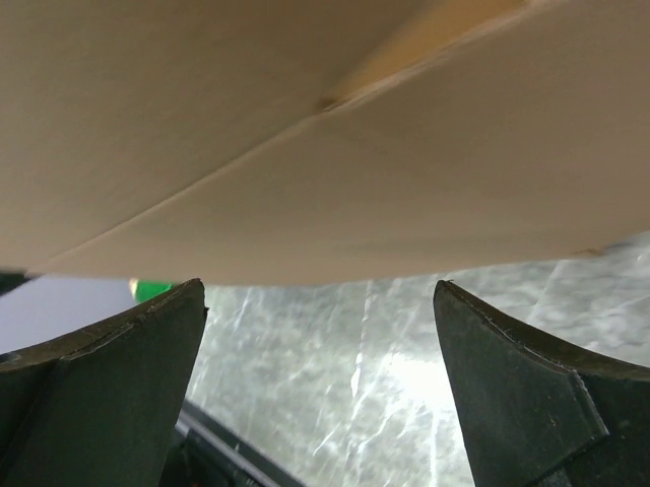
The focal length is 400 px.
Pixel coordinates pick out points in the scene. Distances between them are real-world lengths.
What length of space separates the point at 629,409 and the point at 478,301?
2.65 inches

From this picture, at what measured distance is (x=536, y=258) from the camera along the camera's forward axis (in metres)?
0.254

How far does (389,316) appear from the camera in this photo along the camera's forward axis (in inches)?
13.49

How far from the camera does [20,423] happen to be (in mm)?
63

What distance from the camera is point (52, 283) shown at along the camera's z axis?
64.1 centimetres

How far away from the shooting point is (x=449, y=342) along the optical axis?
13.0 cm

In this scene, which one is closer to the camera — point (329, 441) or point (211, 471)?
point (329, 441)

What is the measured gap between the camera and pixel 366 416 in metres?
0.346

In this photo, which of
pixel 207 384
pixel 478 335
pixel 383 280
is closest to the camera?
pixel 478 335

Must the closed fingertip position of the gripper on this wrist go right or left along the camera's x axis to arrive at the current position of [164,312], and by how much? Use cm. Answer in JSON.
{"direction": "left", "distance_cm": 4.3}

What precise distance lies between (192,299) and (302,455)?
0.319 metres

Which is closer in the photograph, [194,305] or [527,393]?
[527,393]

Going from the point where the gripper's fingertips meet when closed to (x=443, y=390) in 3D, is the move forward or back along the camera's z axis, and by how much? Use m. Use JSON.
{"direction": "forward", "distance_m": 0.152}

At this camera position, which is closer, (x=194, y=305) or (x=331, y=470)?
(x=194, y=305)

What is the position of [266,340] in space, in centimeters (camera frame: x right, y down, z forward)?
(-7.4, 11.1, 45.0)

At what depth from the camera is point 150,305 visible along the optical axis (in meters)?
0.113

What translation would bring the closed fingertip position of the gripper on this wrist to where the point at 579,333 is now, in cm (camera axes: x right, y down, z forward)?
(15.9, 3.9, 9.7)

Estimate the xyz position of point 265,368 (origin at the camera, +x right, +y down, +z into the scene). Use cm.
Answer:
(-7.5, 14.2, 44.5)

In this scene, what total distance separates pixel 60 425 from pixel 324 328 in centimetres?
32.8

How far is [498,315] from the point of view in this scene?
10.6cm

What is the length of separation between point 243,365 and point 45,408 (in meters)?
0.427

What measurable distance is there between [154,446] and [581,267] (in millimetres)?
253

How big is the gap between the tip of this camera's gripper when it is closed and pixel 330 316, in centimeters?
24.6

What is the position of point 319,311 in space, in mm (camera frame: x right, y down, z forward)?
(-13, 70, 400)

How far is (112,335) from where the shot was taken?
91mm

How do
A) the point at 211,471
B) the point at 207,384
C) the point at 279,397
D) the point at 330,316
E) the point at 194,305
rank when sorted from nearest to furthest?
the point at 194,305
the point at 330,316
the point at 279,397
the point at 211,471
the point at 207,384

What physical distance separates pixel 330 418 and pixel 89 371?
1.075 feet
